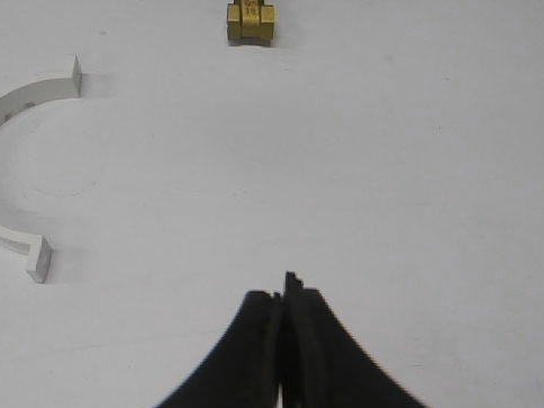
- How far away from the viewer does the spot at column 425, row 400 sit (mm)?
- 307 mm
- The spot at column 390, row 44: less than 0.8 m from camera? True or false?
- true
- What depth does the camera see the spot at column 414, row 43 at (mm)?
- 431 mm
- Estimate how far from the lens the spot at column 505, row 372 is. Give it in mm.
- 319 mm
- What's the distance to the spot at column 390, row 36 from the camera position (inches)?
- 17.0 in
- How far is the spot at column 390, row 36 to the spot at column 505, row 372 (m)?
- 0.258 m
